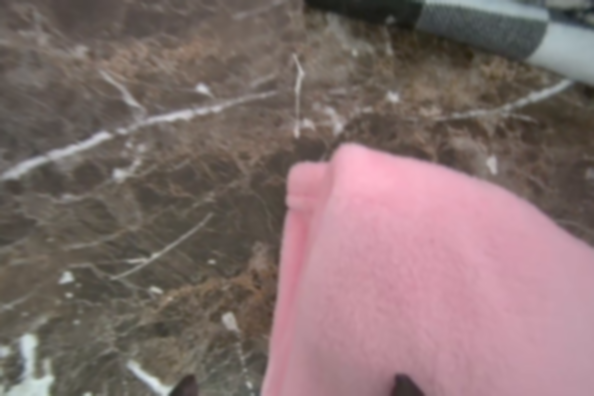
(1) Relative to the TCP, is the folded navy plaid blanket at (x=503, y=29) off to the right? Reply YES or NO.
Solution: YES
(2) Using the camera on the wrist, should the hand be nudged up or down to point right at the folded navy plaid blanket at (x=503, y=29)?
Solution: Up
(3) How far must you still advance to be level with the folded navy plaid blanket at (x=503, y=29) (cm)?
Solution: About 15 cm
